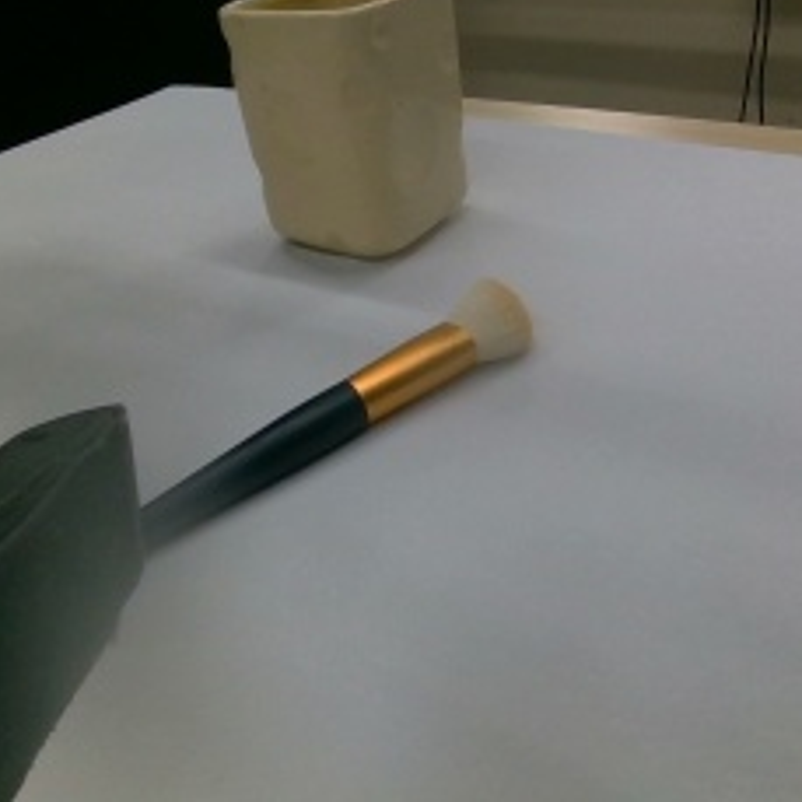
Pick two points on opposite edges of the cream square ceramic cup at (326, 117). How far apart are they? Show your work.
Physical size ≈ 9.5 cm
Endpoints: (246, 125), (458, 104)
Size in pixels = sqrt((458 - 246)^2 + (125 - 104)^2) = 213 px
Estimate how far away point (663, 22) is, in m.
1.393
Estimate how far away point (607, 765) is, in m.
0.156
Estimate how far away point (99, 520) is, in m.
0.078
